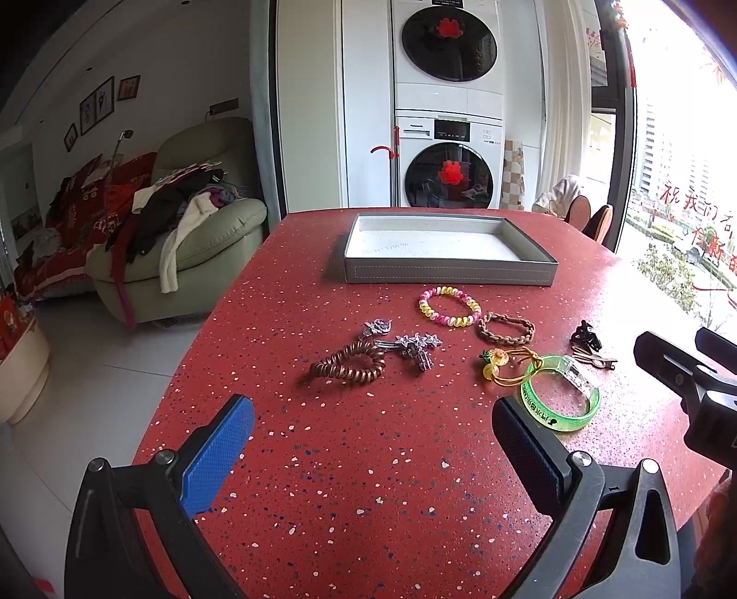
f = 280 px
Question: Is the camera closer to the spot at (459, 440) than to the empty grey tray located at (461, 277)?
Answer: Yep

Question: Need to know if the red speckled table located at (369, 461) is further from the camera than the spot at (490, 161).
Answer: Nope

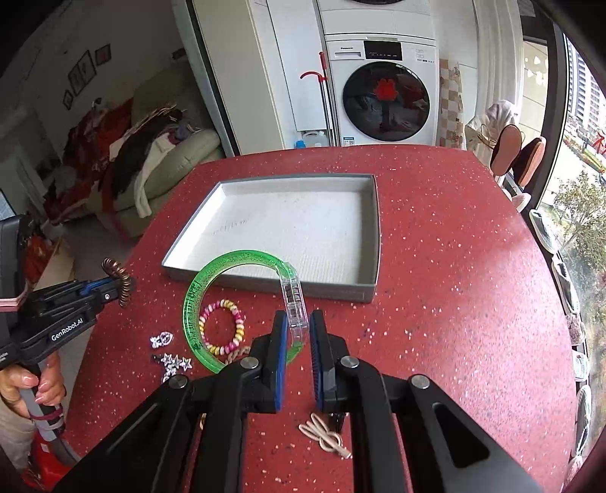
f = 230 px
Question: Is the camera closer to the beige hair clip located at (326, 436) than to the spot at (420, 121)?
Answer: Yep

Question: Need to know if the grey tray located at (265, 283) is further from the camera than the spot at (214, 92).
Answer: Nope

